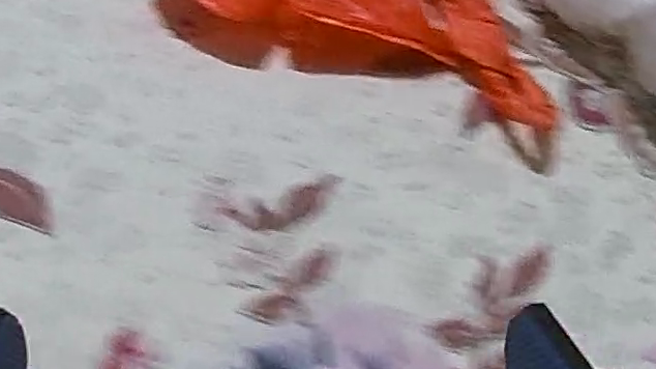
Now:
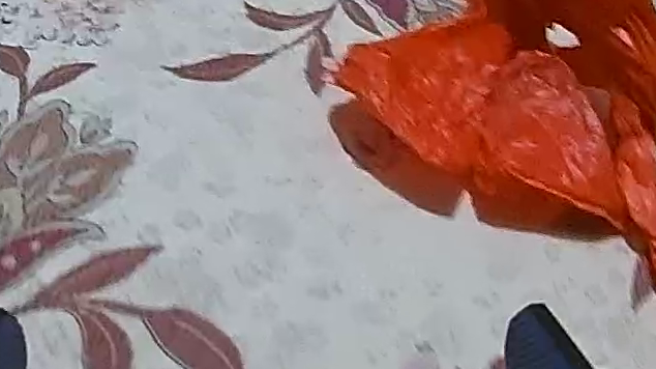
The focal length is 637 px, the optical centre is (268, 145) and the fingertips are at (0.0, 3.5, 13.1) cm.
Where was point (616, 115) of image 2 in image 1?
out of view
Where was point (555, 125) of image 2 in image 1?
out of view
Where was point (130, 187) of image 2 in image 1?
out of view
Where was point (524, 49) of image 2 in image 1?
out of view
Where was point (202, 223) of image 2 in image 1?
[26, 100]
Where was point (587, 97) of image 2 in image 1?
out of view
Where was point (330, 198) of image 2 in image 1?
[143, 65]
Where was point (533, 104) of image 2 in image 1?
out of view
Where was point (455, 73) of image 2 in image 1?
out of view
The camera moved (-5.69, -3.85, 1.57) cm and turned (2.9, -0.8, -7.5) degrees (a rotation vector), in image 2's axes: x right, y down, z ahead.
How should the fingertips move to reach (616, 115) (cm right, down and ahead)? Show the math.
In image 1: out of view, so can't triangulate
Depth by eye ≈ 20.7 cm
Right of the camera ≈ 12.7 cm
Down from the camera ≈ -1.1 cm
From the fingertips = (right, down, depth) - fingertips = (12.7, -1.1, 20.7) - (0.0, 3.5, 13.1) = (12.7, -4.6, 7.6) cm
Is that point where the fingertips would close? no
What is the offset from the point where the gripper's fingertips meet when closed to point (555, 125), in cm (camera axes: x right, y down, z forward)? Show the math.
In image 1: out of view, so can't triangulate
Depth by eye ≈ 20.3 cm
Right of the camera ≈ 9.9 cm
Down from the camera ≈ -0.7 cm
From the fingertips = (right, down, depth) - fingertips = (9.9, -0.7, 20.3) - (0.0, 3.5, 13.1) = (9.9, -4.2, 7.2) cm
Is that point where the fingertips would close? no
